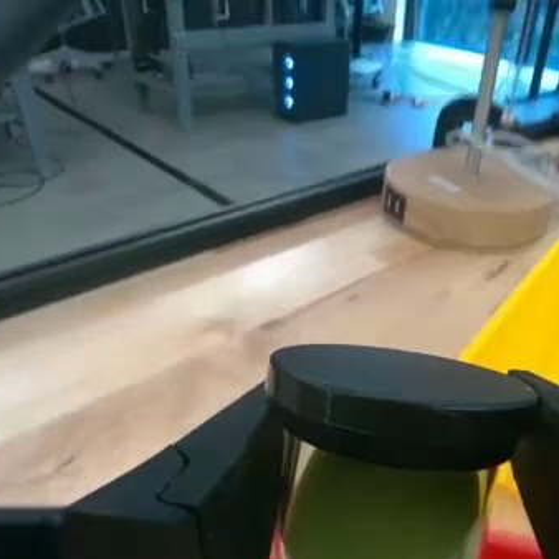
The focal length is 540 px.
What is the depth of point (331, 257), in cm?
37.9
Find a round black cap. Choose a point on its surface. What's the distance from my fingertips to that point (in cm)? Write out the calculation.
Where the fingertips would meet: pixel (402, 397), depth: about 11.0 cm
Round black cap: pixel (406, 410), depth: about 7.4 cm
Ahead = object depth - fingertip depth = 7.4 - 11.0 = -3.6 cm
Right of the fingertips: about -0.3 cm
Down from the fingertips: about -0.4 cm
Distance = sqrt(ahead^2 + right^2 + down^2) = sqrt((-3.6)^2 + (-0.3)^2 + (-0.4)^2) = 3.6 cm
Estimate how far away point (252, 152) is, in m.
3.045
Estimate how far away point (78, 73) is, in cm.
426.9
